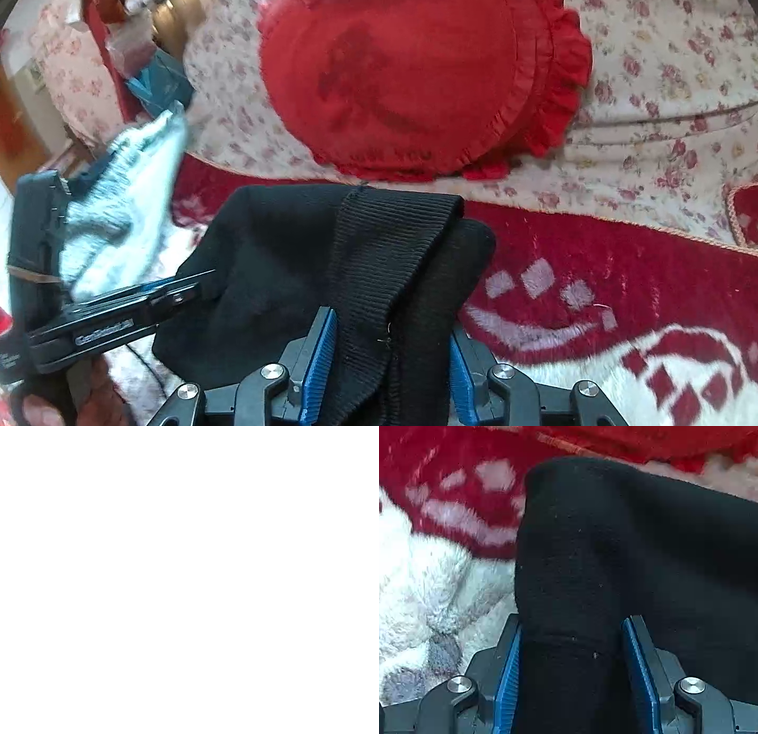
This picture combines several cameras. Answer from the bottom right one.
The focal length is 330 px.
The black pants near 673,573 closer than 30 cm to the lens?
Yes.
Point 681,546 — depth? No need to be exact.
14 cm.
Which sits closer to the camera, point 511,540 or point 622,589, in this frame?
Point 622,589.
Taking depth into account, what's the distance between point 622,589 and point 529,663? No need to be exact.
5 cm.
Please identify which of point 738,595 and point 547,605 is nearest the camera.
Point 547,605.
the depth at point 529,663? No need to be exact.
11 cm.
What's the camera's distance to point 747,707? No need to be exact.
7 cm.
